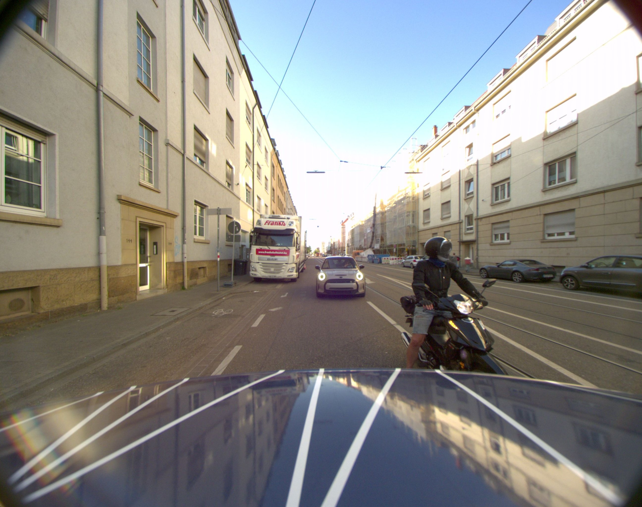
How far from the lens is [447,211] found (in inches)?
981

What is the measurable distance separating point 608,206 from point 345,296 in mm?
14587

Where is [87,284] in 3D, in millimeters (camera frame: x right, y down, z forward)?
(-5464, 658, 5242)

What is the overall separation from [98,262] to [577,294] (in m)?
16.5

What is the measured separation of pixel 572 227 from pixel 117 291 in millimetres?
21192

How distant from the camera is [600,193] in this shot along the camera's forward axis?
1145 centimetres

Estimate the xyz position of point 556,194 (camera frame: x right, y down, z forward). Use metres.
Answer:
(14.15, -3.68, 13.62)

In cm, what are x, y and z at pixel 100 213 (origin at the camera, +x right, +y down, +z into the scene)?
(-545, -104, 554)

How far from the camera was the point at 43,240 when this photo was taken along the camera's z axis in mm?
4428

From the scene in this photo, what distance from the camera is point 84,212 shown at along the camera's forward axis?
5212mm

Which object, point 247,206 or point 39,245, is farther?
point 247,206

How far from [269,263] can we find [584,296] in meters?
13.4

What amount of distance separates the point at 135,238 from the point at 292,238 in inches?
253

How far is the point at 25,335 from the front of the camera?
4.11 metres

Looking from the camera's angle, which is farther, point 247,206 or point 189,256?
point 247,206

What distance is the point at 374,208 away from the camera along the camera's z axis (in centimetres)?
4484

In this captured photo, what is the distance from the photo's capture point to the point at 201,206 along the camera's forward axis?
35.8 ft

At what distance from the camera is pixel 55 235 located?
15.2 feet

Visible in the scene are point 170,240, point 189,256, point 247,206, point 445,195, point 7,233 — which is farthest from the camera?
point 445,195

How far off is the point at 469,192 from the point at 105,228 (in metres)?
25.7

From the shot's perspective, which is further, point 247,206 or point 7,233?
point 247,206

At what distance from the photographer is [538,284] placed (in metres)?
12.0

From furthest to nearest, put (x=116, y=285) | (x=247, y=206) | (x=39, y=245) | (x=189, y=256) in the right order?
(x=247, y=206) > (x=189, y=256) > (x=116, y=285) > (x=39, y=245)
